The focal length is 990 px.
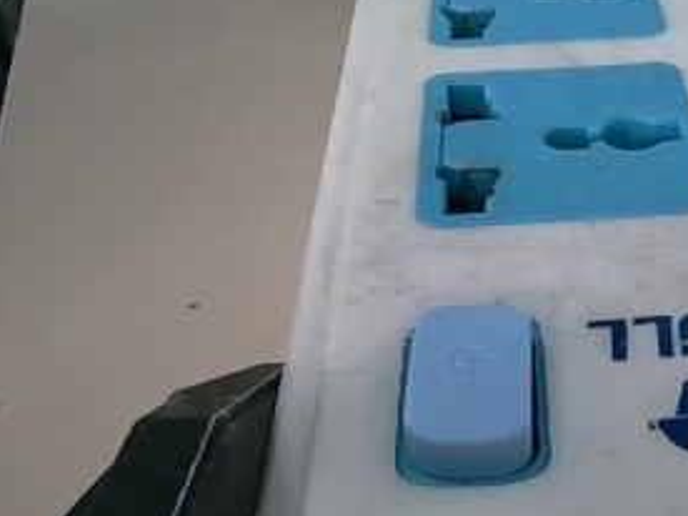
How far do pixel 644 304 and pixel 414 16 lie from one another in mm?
67

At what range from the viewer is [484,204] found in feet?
0.358

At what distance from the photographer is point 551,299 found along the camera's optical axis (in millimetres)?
88

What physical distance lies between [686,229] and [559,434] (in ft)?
0.095

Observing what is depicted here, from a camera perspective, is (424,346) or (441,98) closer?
(424,346)

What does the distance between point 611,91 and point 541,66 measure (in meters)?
0.010

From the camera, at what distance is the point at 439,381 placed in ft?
0.256

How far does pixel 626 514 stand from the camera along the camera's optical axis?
7.0 cm

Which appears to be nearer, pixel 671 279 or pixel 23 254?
pixel 671 279

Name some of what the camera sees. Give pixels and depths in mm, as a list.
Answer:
- power strip (591,279): 90 mm

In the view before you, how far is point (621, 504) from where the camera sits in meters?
0.070

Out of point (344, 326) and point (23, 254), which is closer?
point (344, 326)

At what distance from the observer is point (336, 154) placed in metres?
0.114

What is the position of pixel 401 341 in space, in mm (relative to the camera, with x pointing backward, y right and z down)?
(-87, 5, 7)

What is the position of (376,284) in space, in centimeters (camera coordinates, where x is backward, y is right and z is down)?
(-9.4, 0.3, 0.3)

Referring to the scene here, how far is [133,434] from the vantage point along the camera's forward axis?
3.01 inches

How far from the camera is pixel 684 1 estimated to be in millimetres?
134
